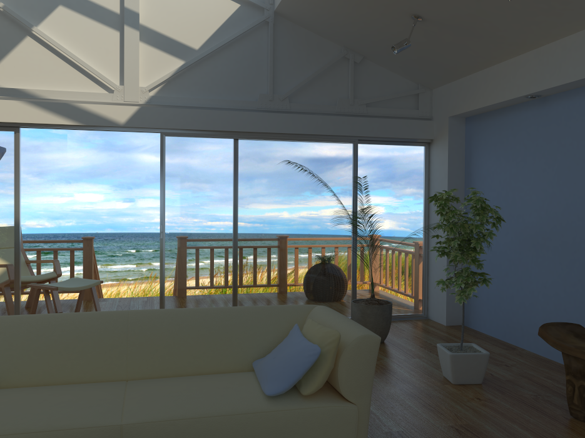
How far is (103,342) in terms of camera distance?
9.84 feet

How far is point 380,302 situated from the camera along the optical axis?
5.10m

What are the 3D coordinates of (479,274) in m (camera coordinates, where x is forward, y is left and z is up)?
(3.94, -1.33, -0.39)

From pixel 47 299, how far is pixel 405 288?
12.4 feet

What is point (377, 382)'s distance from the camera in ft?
13.1

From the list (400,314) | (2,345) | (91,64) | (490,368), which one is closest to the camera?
(2,345)

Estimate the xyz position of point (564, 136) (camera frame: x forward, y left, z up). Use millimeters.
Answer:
(4451, -2188, 664)

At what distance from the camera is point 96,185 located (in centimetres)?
1150

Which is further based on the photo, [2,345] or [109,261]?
[109,261]

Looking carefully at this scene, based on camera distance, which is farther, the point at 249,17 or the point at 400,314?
the point at 400,314

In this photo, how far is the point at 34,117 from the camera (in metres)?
5.08

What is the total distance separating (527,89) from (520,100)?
0.86 feet

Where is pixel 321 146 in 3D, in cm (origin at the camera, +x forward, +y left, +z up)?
(585, -31, 77)

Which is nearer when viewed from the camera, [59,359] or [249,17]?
[59,359]

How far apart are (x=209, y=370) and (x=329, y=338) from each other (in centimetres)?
80

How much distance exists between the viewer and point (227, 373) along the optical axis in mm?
3050

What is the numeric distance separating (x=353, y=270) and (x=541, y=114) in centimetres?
241

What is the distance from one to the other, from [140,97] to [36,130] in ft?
22.1

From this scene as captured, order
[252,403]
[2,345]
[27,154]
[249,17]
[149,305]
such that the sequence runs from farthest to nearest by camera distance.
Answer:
1. [27,154]
2. [149,305]
3. [249,17]
4. [2,345]
5. [252,403]

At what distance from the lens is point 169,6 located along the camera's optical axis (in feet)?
17.9

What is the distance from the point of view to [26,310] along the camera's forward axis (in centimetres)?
650

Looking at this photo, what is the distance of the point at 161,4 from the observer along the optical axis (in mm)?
5429

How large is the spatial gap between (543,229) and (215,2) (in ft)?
12.4
